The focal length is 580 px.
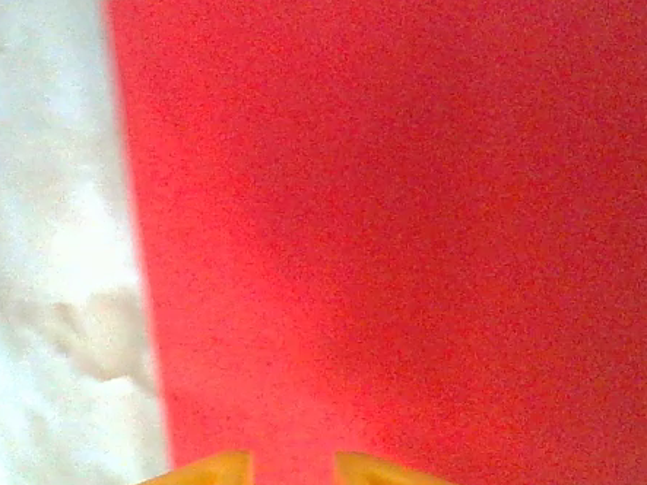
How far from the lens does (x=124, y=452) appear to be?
5.88 inches

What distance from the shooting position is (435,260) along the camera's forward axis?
0.288ft

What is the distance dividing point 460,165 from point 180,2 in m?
0.059

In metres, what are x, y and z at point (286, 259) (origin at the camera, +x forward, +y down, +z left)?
(0.103, 0.003, 0.007)

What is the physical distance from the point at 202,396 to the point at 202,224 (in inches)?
1.58

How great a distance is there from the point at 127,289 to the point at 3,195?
0.171ft

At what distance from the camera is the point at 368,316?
0.317ft

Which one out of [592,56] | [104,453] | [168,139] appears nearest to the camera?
[592,56]

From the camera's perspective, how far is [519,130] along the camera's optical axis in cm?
7.7

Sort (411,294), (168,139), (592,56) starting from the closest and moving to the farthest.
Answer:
(592,56), (411,294), (168,139)

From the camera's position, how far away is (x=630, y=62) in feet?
0.225

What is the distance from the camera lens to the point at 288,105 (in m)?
0.095

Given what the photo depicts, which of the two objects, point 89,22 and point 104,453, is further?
point 104,453

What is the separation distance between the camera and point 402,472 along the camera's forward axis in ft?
0.263

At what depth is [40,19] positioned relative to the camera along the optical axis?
0.125 metres

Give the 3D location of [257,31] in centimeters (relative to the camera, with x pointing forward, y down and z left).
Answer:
(9.5, -3.5, 1.1)

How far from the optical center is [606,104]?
0.233 feet

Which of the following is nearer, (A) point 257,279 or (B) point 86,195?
(A) point 257,279

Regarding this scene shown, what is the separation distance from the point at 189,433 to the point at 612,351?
0.307 ft

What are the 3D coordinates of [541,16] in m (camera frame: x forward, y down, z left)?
(0.072, -0.028, -0.027)

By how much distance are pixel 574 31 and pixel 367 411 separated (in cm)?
6.7

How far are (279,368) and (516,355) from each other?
0.046 meters
